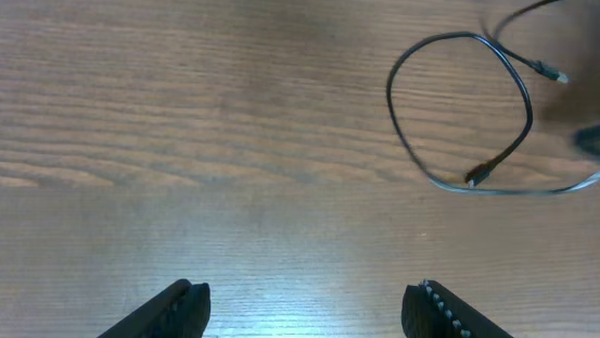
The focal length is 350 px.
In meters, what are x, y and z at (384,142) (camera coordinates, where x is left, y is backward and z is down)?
(-0.084, -0.348, -0.026)

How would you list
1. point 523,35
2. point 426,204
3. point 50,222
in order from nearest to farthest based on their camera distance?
1. point 50,222
2. point 426,204
3. point 523,35

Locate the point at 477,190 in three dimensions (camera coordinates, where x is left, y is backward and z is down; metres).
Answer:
(-0.184, -0.359, 0.023)

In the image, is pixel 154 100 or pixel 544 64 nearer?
pixel 154 100

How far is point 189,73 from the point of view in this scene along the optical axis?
0.325 m

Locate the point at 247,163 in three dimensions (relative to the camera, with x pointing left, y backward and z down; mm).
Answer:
(48, -328, -5)

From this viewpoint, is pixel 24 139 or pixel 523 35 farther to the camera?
pixel 523 35

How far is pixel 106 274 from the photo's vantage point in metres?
0.307

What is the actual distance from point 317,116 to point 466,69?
16.7cm

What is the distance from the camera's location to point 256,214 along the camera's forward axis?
327 mm

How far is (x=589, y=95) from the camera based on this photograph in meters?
0.384

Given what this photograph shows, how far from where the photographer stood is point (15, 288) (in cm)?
29.7

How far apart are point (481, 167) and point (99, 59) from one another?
0.380 m

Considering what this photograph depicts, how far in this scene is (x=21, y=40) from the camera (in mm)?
307

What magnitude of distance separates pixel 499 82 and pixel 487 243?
0.561 ft

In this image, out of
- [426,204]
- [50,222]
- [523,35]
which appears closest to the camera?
[50,222]

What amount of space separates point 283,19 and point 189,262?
24.3 centimetres

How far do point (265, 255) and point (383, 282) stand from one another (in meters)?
0.119

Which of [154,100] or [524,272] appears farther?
[524,272]

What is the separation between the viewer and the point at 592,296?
373 mm

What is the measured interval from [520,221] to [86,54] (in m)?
0.452

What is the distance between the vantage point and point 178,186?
0.319 m

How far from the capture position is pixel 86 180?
1.012 feet
